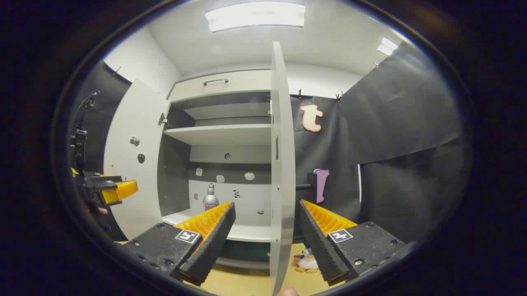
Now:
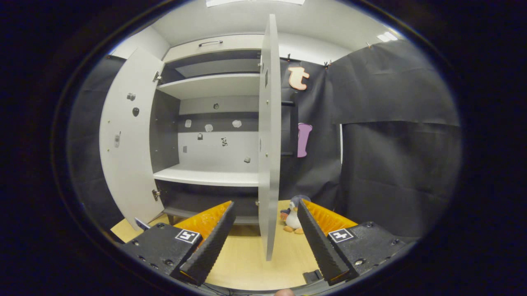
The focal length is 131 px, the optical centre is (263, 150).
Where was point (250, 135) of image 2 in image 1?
[263, 188]
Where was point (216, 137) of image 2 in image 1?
[228, 189]
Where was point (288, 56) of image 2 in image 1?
[299, 92]
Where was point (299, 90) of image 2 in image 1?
[314, 132]
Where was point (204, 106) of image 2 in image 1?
[215, 155]
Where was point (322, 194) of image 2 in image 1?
hidden
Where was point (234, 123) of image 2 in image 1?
[246, 175]
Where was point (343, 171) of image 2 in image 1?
[362, 211]
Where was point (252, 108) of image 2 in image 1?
[264, 159]
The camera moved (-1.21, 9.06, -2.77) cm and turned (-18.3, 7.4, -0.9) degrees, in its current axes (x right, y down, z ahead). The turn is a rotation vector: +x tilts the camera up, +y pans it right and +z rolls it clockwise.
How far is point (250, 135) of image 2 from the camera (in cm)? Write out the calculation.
Match in image 1: (263, 188)
Lens distortion: too large to triangulate
Estimated depth: about 67.3 cm
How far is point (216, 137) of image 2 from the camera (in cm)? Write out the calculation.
Match in image 1: (228, 189)
Lens distortion: too large to triangulate
Estimated depth: about 65.4 cm
